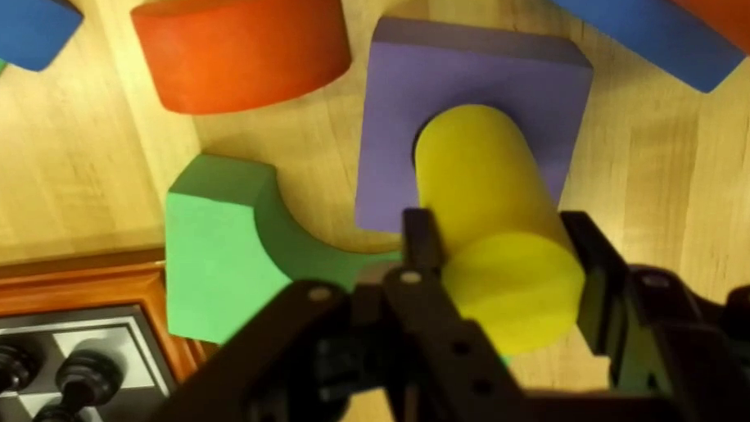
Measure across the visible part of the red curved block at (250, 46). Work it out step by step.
Physical size: about 7.3 cm
Endpoints: (148, 64), (346, 31)
Apparent size = sqrt((346 - 148)^2 + (64 - 31)^2) = 201 px
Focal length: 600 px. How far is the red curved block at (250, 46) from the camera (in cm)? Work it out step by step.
Depth = focal length * physical size / apparent size = 600 * 7.3 / 201 = 21.8 cm
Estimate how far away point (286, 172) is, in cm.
27.2
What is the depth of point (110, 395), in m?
0.308
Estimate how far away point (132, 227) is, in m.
0.293
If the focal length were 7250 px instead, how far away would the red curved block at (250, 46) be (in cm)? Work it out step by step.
Depth = focal length * physical size / apparent size = 7250 * 7.3 / 201 = 263.3 cm
